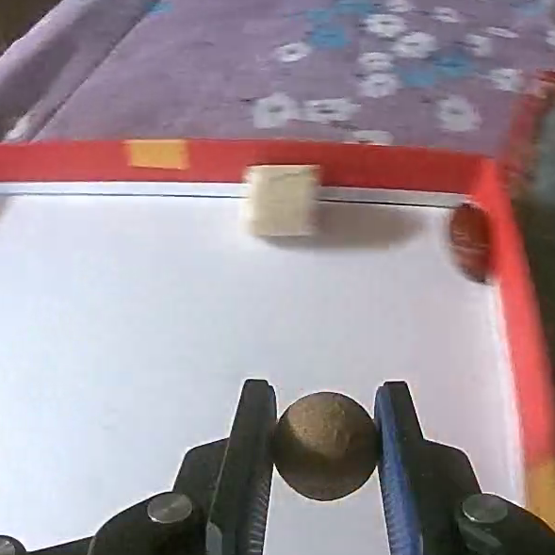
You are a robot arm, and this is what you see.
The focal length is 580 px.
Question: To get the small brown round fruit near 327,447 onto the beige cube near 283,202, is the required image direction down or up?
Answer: up

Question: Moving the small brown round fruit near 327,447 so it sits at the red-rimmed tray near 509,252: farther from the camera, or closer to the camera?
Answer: farther

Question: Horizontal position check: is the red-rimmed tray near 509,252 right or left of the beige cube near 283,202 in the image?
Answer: right

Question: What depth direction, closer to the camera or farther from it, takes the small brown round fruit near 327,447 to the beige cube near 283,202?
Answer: farther

